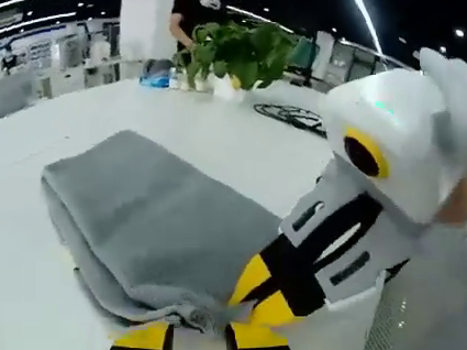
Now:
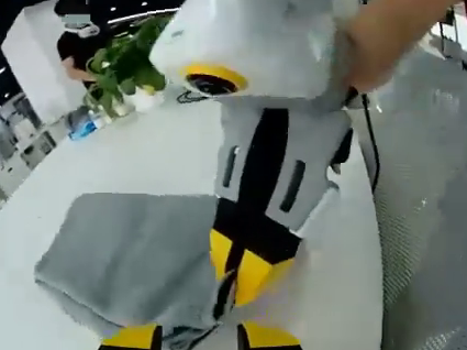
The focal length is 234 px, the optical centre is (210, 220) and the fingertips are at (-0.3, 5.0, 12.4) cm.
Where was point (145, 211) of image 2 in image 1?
[182, 180]
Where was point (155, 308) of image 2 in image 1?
[149, 276]
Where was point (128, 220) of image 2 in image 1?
[160, 178]
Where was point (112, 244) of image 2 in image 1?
[135, 192]
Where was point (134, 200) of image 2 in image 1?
[175, 164]
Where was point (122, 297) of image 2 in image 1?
[121, 243]
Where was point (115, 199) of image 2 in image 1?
[159, 153]
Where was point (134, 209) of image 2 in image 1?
[172, 172]
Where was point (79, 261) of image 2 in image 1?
[95, 187]
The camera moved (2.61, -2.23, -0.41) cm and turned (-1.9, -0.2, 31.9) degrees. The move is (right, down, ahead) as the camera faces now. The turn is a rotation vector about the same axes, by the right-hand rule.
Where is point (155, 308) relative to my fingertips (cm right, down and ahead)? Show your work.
Same point in image 1: (149, 276)
Lens distortion: too large to triangulate
Depth ≈ 20.0 cm
Right of the camera ≈ -5.0 cm
Down from the camera ≈ 8.1 cm
Offset = (right, down, depth) - fingertips = (-5.0, 8.1, 20.0) - (-0.3, 5.0, 12.4) = (-4.7, 3.1, 7.6) cm
If I closed now, would that point be between the fingertips? no
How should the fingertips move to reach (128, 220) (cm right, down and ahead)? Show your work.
Same point in image 1: (160, 178)
Lens distortion: too large to triangulate
Depth ≈ 28.6 cm
Right of the camera ≈ -10.5 cm
Down from the camera ≈ 0.1 cm
Offset = (right, down, depth) - fingertips = (-10.5, 0.1, 28.6) - (-0.3, 5.0, 12.4) = (-10.2, -4.9, 16.2) cm
If I closed now, would that point be between the fingertips? no
